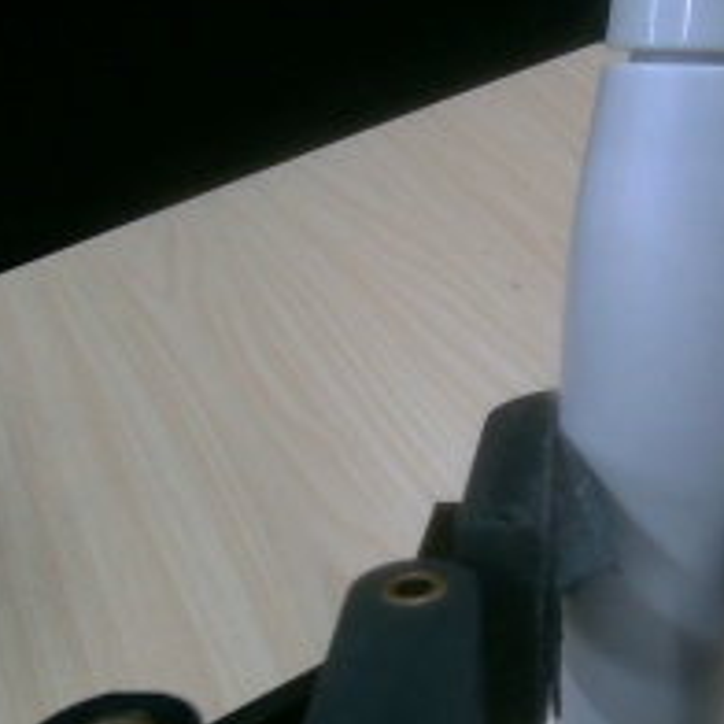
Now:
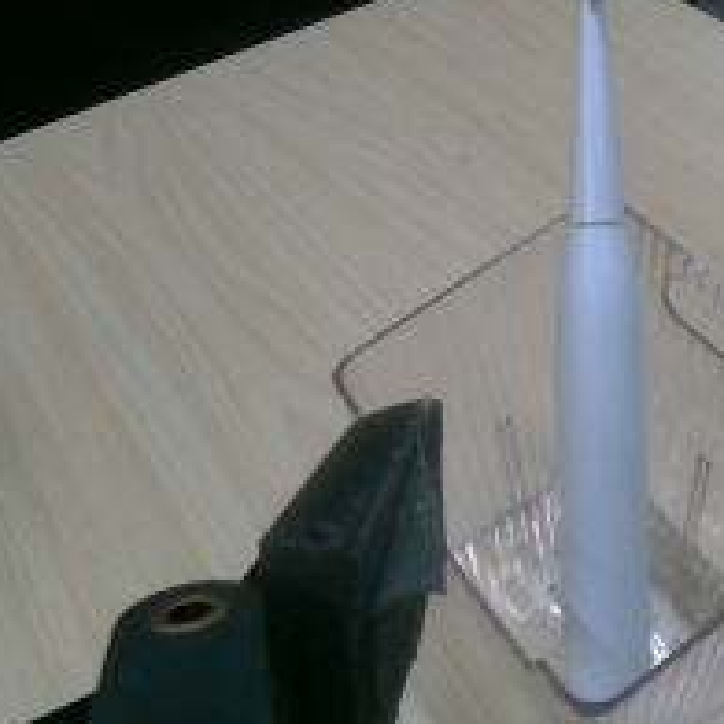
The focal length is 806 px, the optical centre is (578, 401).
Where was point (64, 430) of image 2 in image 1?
[108, 572]
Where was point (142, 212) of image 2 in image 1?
[196, 331]
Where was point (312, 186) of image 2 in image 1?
[362, 309]
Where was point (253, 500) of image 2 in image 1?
[287, 664]
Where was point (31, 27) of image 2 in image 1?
[103, 125]
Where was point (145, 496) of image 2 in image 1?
[182, 652]
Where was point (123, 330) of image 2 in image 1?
[171, 463]
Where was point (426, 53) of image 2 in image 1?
[482, 164]
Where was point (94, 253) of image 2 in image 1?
[147, 374]
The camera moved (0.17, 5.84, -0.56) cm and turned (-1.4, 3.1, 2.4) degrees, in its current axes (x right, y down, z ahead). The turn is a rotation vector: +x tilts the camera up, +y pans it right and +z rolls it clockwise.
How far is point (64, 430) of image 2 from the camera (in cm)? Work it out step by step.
Same point in image 1: (108, 572)
Lens distortion: small
With the camera's turn undone = (108, 572) rotated by (1.4, -3.1, -2.4) degrees = (58, 578)
Disparity in y = 578 - 430 = 148 px
Pixels from centre = 578 - 401 = 177 px
Depth = (focal length * move down - pixels from centre * move ahead) / disparity = (806 * 5.84 - 177 * (-0.56)) / 148 = (4707.04 - (-99.12)) / 148 = 4806.16 / 148 = 32.5 cm
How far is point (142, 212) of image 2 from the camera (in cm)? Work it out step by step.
Same point in image 1: (196, 331)
Lens distortion: small
With the camera's turn undone = (196, 331) rotated by (1.4, -3.1, -2.4) degrees = (137, 326)
Disparity in y = 326 - 212 = 114 px
Pixels from centre = 326 - 401 = -75 px
Depth = (focal length * move down - pixels from centre * move ahead) / disparity = (806 * 5.84 - (-75) * (-0.56)) / 114 = (4707.04 - 42) / 114 = 4665.04 / 114 = 40.9 cm
